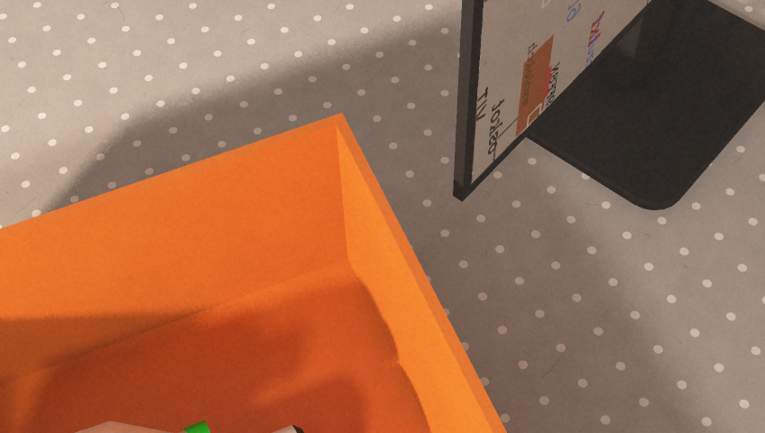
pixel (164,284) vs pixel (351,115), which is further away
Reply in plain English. Pixel (351,115) is further away.
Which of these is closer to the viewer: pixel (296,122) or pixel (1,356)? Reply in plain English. Closer: pixel (1,356)
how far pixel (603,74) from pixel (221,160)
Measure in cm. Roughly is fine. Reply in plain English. Somewhere around 38 centimetres.
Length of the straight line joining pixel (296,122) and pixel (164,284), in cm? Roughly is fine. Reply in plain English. I get 21 centimetres.
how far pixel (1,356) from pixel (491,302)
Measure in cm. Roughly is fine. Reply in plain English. About 36 centimetres.
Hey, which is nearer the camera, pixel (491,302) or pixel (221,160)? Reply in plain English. I'd say pixel (221,160).
